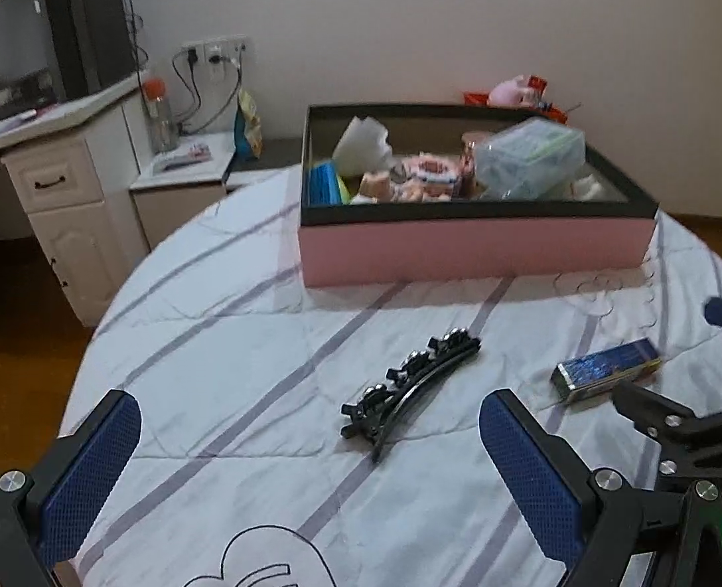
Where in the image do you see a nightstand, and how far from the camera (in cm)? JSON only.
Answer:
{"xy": [185, 175], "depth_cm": 104.8}

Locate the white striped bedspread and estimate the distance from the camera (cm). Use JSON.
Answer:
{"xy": [249, 343], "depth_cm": 22.3}

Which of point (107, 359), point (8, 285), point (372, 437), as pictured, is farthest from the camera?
point (8, 285)

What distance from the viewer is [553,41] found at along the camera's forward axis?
3.854ft

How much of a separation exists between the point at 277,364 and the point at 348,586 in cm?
12.1

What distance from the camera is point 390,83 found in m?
1.26

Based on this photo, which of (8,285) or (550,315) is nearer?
(550,315)

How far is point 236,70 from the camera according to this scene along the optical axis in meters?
1.15

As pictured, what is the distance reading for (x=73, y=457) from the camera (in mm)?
68

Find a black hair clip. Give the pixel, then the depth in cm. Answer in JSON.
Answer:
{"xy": [409, 388], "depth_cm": 19.3}

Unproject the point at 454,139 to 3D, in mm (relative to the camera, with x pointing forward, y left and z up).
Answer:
(430, -109, 171)

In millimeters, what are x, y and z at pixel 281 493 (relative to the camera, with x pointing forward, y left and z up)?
(157, 32, -85)

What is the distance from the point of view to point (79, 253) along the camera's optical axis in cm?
97.0

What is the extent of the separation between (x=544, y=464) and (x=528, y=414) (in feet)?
0.06

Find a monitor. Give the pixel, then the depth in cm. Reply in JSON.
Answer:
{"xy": [4, 49], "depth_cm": 79.2}

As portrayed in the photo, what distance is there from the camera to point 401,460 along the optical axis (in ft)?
0.56

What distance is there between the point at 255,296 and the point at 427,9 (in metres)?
1.29

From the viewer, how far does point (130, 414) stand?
9.6cm

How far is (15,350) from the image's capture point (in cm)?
105.6

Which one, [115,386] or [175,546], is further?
[115,386]

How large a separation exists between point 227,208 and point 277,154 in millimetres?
957
